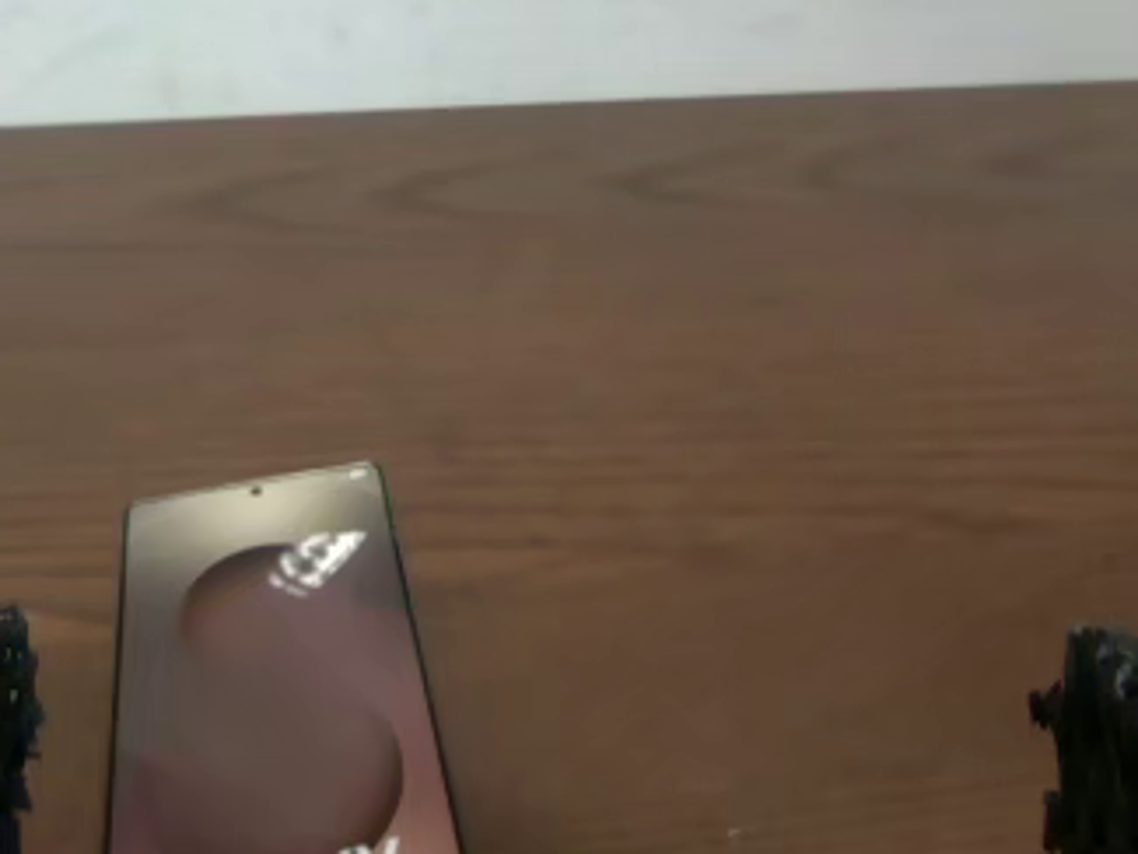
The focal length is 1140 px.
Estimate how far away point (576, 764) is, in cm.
27.9
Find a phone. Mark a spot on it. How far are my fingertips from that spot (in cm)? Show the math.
Where the fingertips would meet: pixel (558, 690), depth ≈ 9.5 cm
Phone: pixel (274, 754), depth ≈ 27.1 cm
Ahead = object depth - fingertip depth = 27.1 - 9.5 = 17.6 cm
Right of the fingertips ≈ -7.0 cm
Down from the fingertips ≈ 7.8 cm
Distance = √(ahead² + right² + down²) = √(17.6² + (-7.0)² + 7.8²) = 20.5 cm
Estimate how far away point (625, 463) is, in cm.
37.4
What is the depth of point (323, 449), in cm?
37.4
